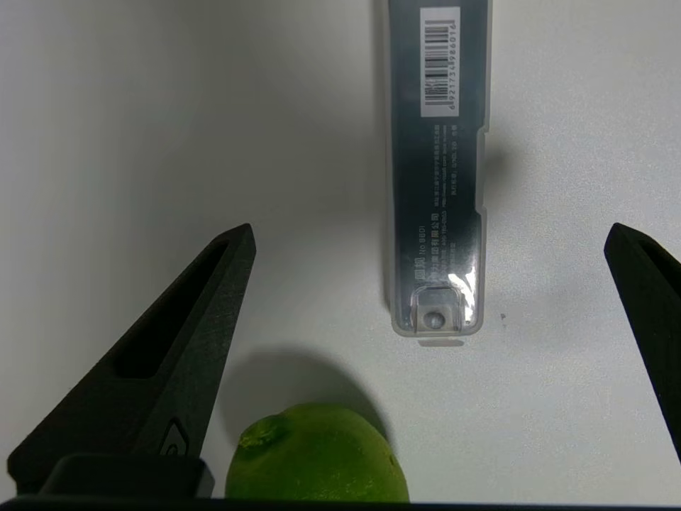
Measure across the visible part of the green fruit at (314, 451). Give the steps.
Real size ≈ 5.5 cm
Endpoints: (235, 450), (391, 453)
Size in pixels = √((391 − 235)² + (453 − 450)²) = 156 px
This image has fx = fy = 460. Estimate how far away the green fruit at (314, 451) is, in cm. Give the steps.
Depth = focal length × real size ÷ size in pixels = 460 × 5.5 ÷ 156 = 16.2 cm
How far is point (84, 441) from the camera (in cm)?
6.6
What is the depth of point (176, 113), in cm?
17.8
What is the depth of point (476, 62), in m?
0.159
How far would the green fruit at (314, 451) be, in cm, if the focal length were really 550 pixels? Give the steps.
Depth = focal length × real size ÷ size in pixels = 550 × 5.5 ÷ 156 = 19.4 cm
